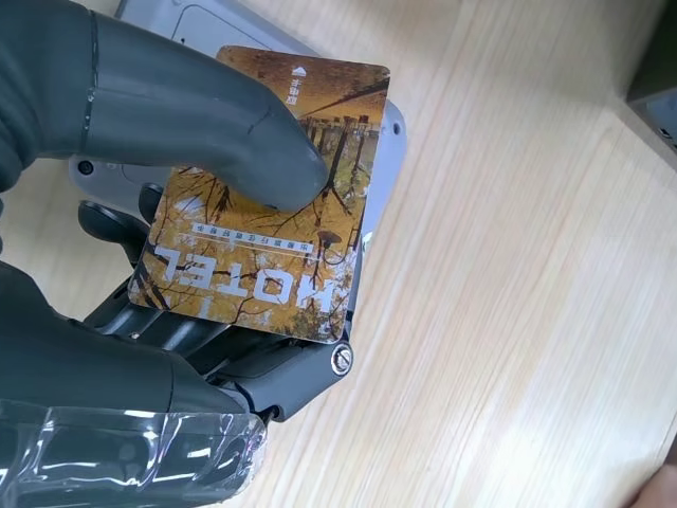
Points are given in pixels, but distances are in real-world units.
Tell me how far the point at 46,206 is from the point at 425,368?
0.22 m

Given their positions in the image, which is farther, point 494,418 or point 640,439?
point 640,439

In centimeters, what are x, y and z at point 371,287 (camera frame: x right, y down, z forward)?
(1.8, 1.8, 24.7)

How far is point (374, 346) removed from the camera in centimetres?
25.6

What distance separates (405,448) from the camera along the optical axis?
28.2 cm

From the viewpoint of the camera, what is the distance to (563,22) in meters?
0.27

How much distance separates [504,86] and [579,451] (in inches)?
11.89

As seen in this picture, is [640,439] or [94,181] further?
[640,439]

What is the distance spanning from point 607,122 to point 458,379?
0.646ft

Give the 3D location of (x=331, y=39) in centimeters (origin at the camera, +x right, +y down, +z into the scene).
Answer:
(-0.3, -9.7, 20.8)

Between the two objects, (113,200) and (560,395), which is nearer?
(113,200)

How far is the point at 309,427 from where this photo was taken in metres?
0.24

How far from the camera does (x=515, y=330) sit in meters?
0.31

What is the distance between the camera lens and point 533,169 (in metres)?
0.29

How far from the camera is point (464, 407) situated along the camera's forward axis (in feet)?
0.99

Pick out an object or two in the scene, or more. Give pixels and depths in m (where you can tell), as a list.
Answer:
- card (262,277): 0.118 m
- reader (386,148)

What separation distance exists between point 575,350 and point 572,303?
4.1cm

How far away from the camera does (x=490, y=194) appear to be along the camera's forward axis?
275 mm
